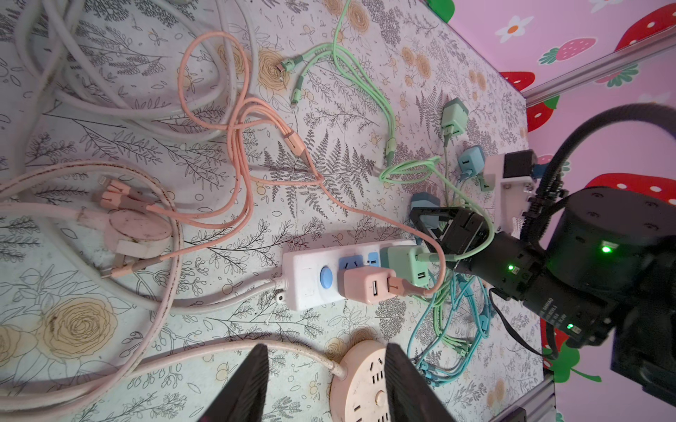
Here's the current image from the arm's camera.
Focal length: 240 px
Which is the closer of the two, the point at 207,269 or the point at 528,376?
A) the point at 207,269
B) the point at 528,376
A) the point at 207,269
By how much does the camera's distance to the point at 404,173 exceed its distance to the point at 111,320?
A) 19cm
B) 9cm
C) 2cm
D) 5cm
A) 19cm
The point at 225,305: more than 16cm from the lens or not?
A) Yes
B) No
A) Yes
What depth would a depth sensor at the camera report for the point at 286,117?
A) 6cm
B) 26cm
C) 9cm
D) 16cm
B) 26cm
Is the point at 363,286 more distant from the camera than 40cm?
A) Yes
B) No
B) No
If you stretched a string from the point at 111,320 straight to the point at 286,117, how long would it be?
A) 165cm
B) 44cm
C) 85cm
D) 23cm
D) 23cm
